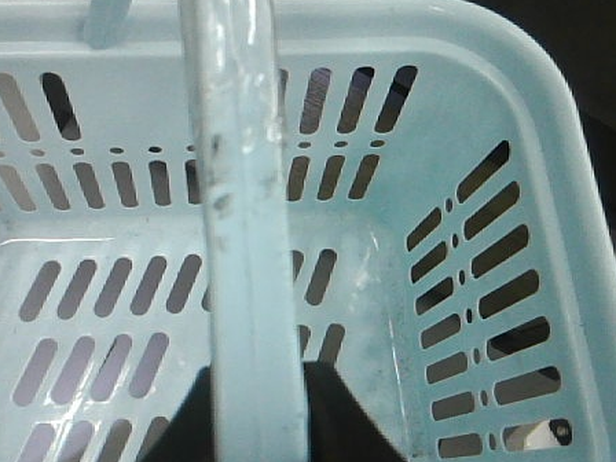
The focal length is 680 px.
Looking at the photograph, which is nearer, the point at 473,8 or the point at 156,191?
the point at 473,8

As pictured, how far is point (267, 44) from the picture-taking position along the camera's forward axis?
10.1cm

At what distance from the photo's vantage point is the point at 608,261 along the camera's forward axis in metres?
0.216

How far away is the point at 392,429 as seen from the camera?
0.330 m

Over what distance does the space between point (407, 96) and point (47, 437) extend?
0.738ft

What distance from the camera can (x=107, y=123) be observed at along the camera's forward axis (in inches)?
10.68

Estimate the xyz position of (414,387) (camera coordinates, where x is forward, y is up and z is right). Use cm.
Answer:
(32.9, -7.5, 5.0)

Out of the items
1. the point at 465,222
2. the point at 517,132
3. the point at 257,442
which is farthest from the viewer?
the point at 465,222

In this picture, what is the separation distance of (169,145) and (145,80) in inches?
1.93

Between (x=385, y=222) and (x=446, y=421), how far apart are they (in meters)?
0.100

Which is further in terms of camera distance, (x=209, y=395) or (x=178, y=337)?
(x=178, y=337)

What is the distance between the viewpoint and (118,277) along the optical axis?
0.342m

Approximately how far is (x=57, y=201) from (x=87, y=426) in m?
0.110

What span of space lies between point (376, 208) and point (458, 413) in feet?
0.347

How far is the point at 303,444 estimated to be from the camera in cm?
8.8

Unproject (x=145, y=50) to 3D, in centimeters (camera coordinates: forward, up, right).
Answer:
(23.4, 6.3, -5.7)

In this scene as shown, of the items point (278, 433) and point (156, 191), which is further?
point (156, 191)

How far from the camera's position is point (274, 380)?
0.089 m

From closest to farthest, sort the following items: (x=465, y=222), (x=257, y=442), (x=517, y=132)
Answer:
(x=257, y=442), (x=517, y=132), (x=465, y=222)

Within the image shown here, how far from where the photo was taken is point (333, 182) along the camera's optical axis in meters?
0.347

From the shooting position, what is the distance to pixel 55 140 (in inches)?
11.00

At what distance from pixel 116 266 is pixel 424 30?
194 mm

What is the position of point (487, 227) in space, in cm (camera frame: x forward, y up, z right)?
(27.2, 0.1, 7.0)
